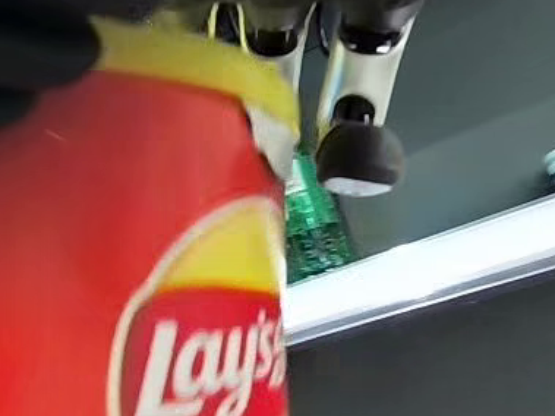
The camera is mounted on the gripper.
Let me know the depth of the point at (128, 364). about 6.2 centimetres
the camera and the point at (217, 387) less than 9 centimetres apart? yes
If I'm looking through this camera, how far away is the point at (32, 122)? about 6.3 centimetres
